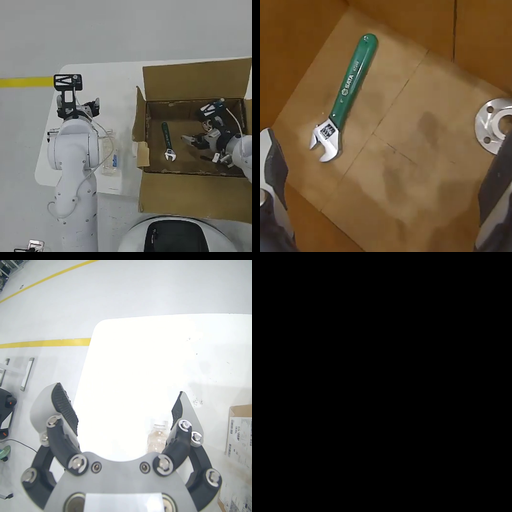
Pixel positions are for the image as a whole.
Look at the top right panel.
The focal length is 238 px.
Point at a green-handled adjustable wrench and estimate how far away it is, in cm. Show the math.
Position in the image: (344, 91)
Endpoints: (320, 161), (364, 35)
Apparent span = √((364 - 320)² + (161 - 35)²) = 133 px
True span ≈ 15.1 cm
Distance = focal length × true span / apparent span = 238 × 15.1 / 133 = 27.0 cm
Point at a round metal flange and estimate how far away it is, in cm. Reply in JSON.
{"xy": [494, 120], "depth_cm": 22.5}
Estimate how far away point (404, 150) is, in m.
0.26
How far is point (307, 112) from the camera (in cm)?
28.3
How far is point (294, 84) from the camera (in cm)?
28.3
